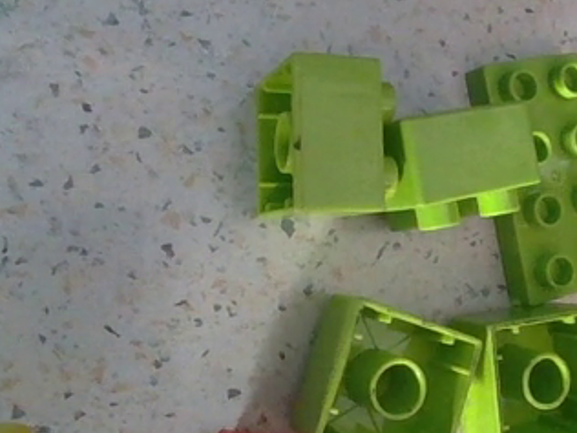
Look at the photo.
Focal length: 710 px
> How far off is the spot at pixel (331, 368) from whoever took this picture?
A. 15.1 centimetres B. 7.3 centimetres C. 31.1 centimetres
A
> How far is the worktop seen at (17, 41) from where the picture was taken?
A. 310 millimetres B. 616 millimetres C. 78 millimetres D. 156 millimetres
D
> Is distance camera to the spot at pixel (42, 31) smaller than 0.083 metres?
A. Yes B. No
B
